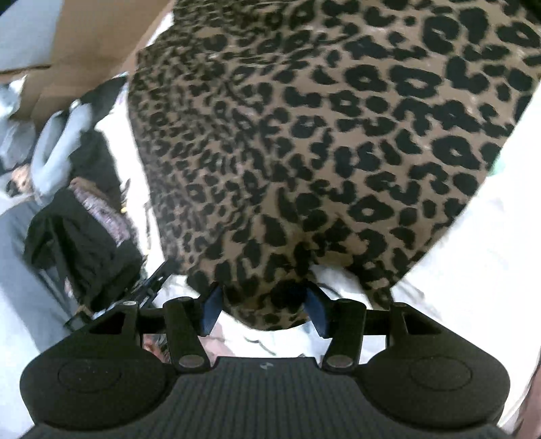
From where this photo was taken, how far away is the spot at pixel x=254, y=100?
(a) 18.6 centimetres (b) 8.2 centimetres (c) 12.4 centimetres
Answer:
a
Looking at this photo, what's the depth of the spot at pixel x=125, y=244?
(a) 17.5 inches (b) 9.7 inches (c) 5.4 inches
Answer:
a
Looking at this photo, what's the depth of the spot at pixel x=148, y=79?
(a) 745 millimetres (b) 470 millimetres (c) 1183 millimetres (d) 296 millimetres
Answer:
d
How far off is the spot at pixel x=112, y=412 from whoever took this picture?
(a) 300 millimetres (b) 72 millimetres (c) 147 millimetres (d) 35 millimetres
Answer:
d
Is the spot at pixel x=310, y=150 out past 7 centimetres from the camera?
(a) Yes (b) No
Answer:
a
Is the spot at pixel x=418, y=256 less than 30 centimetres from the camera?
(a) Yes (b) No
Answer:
a
